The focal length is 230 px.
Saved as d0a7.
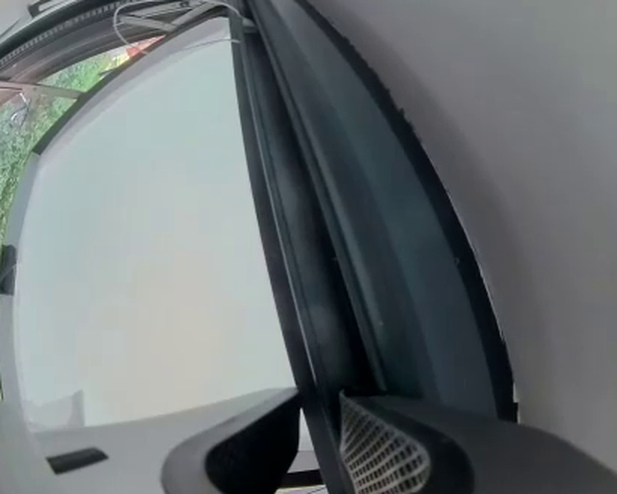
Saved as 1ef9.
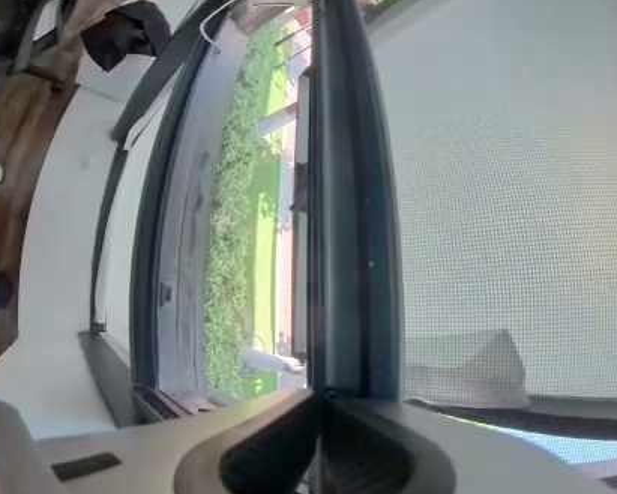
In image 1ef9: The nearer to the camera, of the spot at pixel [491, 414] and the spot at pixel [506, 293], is the spot at pixel [491, 414].
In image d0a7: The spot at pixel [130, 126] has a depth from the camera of 0.368 metres.
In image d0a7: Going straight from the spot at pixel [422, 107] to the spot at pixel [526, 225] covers 0.135 metres.
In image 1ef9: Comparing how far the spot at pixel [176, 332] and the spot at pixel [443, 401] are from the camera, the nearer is the spot at pixel [443, 401].
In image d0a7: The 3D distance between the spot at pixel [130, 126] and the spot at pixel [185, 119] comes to 0.146 metres.
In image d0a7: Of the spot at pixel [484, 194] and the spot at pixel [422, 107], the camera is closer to the spot at pixel [484, 194].
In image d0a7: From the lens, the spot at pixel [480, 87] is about 0.119 metres away.
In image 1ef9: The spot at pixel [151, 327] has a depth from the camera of 0.246 metres.
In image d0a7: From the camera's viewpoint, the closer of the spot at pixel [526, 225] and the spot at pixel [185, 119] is the spot at pixel [526, 225].
